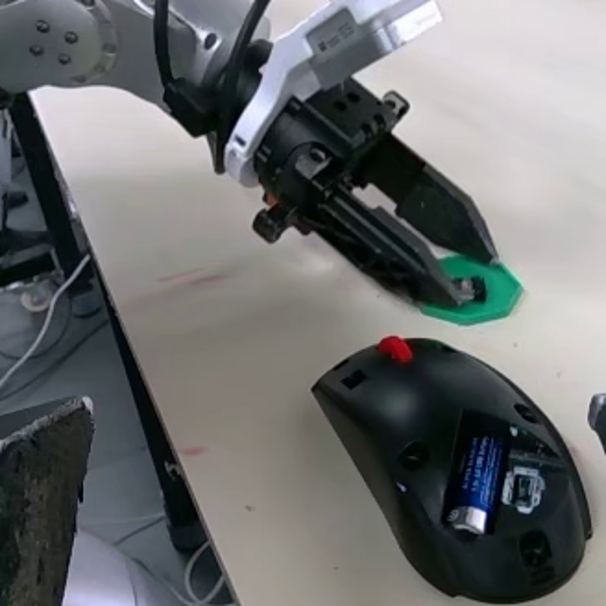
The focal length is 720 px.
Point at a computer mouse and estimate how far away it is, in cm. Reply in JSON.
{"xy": [468, 470], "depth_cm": 21.2}
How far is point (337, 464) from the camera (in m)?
0.250
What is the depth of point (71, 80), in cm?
31.5
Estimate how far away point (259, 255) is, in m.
0.353
